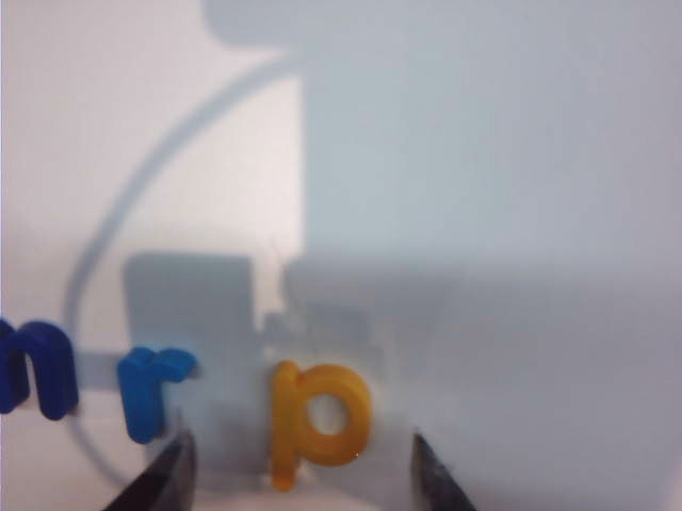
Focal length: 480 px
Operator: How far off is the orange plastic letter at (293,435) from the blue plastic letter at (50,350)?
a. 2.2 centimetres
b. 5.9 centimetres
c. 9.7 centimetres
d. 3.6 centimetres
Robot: b.
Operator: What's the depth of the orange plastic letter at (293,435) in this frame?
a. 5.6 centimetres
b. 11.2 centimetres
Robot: b.
